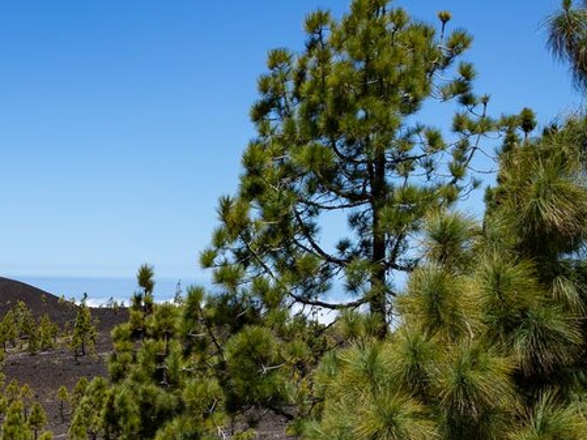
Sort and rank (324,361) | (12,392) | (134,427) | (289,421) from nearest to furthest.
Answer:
(324,361) < (289,421) < (134,427) < (12,392)

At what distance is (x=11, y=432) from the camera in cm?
4558

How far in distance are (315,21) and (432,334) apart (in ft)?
19.9

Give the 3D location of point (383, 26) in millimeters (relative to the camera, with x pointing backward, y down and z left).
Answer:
(-13139, -2350, -1038)

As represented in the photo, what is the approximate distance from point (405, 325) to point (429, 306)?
28 centimetres

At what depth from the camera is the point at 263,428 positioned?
159ft

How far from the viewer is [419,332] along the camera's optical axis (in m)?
8.47

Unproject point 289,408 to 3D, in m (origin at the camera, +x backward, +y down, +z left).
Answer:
(-15.19, 2.70, 0.10)

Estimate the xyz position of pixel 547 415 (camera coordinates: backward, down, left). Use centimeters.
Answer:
(-812, 144, -180)

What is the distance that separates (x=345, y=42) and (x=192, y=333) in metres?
4.43

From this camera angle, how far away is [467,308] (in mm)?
8483

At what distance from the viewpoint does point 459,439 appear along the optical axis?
829 centimetres

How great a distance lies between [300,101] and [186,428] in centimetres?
447

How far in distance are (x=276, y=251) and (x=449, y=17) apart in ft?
11.6

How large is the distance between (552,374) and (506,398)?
27.4 inches

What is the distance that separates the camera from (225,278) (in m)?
13.3

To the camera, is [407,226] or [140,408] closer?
[407,226]

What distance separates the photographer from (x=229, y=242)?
1336 cm

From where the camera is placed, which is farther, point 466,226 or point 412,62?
point 412,62

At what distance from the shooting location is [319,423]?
870cm

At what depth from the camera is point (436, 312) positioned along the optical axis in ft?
28.1

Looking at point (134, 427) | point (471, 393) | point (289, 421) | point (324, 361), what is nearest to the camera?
point (471, 393)

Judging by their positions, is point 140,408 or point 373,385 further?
point 140,408
